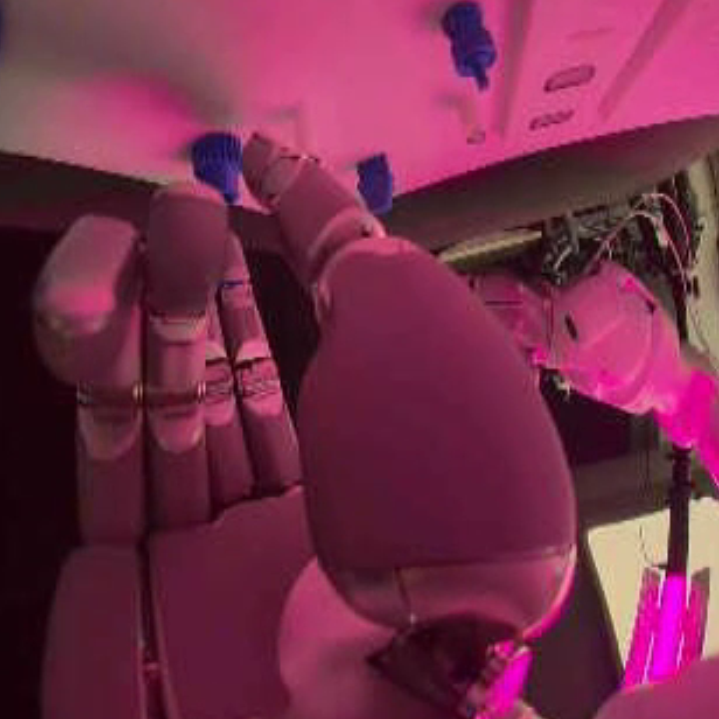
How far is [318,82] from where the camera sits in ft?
0.30

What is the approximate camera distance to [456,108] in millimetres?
124

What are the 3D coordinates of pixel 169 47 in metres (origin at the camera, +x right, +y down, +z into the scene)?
(-0.048, -0.065, 0.055)

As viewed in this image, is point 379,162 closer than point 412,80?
No

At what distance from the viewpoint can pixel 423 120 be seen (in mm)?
130

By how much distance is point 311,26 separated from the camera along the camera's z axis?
66 mm

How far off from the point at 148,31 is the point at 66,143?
0.184 feet

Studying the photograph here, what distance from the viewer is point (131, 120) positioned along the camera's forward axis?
7.4 centimetres

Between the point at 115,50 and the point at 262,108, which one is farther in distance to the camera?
the point at 262,108

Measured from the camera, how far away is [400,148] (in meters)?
0.15

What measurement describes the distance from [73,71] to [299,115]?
0.08 meters

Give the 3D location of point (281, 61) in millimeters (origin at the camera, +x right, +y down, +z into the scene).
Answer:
(-22, -73, 76)

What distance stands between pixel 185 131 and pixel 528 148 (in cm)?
20.0

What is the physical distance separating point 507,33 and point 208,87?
0.10 metres

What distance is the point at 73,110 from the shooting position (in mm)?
57

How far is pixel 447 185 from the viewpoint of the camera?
232 mm

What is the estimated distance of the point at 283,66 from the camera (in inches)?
3.08

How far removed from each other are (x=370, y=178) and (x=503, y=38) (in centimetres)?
9.2

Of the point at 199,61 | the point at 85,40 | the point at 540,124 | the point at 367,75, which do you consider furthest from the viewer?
the point at 540,124

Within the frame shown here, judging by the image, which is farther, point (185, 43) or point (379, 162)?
point (379, 162)

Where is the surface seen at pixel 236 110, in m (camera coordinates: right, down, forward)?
(-0.043, -0.072, 0.092)

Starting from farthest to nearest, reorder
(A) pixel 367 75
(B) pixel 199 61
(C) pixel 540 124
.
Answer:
(C) pixel 540 124, (A) pixel 367 75, (B) pixel 199 61

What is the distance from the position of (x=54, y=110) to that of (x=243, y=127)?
0.07m
